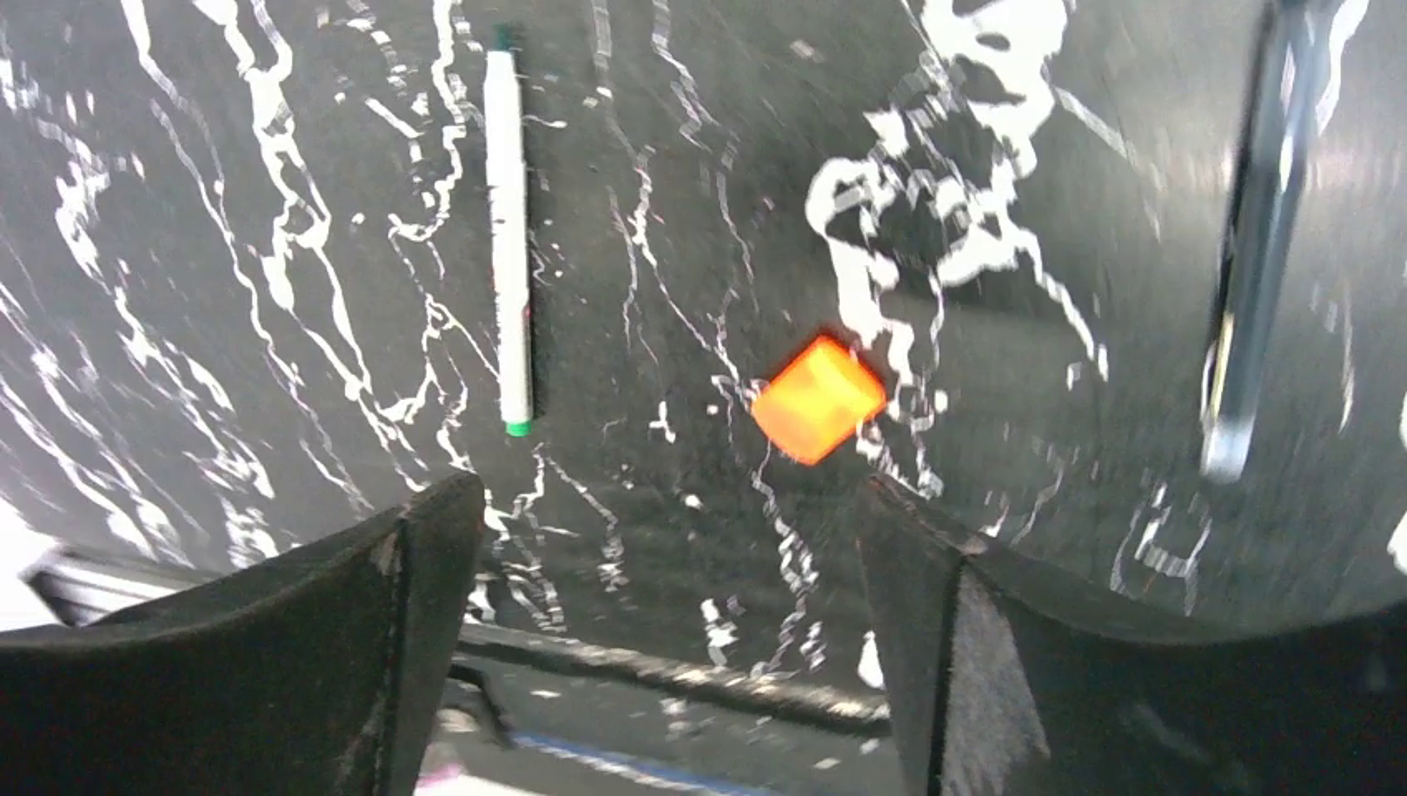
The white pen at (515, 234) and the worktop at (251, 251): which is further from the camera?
the worktop

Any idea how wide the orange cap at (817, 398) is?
roughly 3.8 centimetres

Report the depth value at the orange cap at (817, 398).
roughly 20.8 centimetres

